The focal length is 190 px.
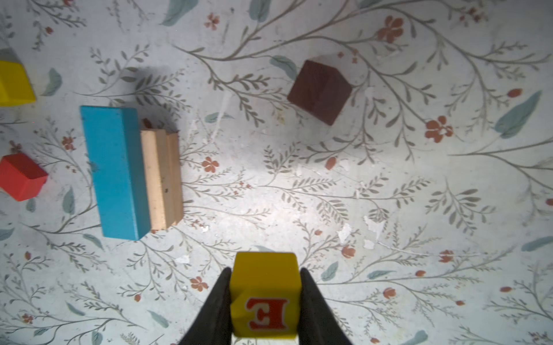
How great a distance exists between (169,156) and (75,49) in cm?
11.2

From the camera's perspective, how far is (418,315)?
0.604ft

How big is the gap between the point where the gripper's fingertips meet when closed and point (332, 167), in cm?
9.9

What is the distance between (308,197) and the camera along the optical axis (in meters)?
0.17

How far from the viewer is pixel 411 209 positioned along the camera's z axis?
0.525 feet

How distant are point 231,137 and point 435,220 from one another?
0.596 ft

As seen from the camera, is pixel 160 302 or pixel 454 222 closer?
pixel 454 222

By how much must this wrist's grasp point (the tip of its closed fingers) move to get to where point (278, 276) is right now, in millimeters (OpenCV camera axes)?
(6, -8, -13)

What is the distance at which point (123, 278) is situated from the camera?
8.38 inches

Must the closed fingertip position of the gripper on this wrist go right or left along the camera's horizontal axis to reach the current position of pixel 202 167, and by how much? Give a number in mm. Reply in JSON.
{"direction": "left", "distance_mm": 56}

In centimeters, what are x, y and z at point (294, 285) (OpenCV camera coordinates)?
(1.1, 4.4, 7.7)

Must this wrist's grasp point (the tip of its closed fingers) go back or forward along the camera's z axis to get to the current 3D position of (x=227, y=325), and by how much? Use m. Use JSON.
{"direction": "back", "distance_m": 0.023}

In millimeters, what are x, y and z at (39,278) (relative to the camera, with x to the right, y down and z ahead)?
(-268, 122, 227)

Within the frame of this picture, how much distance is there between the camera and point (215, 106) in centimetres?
15.7

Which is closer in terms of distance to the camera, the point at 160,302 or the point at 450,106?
the point at 450,106

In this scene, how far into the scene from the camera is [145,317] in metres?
0.22

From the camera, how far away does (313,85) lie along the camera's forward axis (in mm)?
133

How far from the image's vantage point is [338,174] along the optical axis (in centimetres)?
16.0

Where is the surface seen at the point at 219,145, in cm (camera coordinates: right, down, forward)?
(-4.0, -1.8, 16.4)

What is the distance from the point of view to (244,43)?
0.469 ft

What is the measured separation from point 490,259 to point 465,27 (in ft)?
0.57

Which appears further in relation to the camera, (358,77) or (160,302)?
(160,302)

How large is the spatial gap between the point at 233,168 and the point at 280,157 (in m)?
0.04

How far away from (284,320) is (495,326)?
0.782ft

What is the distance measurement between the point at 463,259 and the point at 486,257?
0.65 inches
